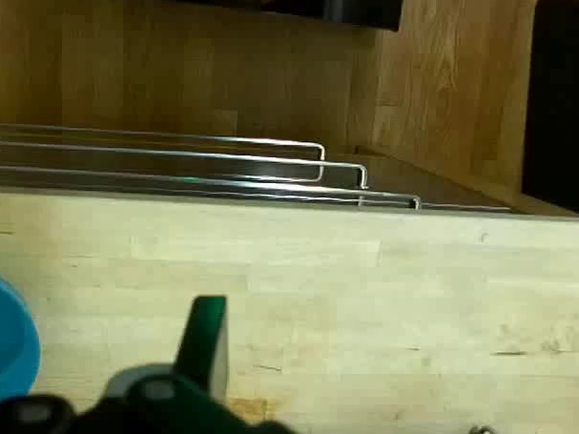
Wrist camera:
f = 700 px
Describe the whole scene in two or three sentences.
The camera looks down on a light wooden countertop, with a blue rounded object at the left edge and dark green and black gripper parts at the bottom. Beyond the counter's edge are several long metal handles, with a brown wooden floor below. Dark objects are partly visible at the top and on the right.

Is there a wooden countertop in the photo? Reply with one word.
Yes

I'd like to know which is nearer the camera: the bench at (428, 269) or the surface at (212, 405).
surface at (212, 405)

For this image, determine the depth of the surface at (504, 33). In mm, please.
1483

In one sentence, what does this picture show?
It shows a view from above of a pale wooden counter with metal bar handles along its front, a wooden floor beyond it, and part of a gripper in the foreground.

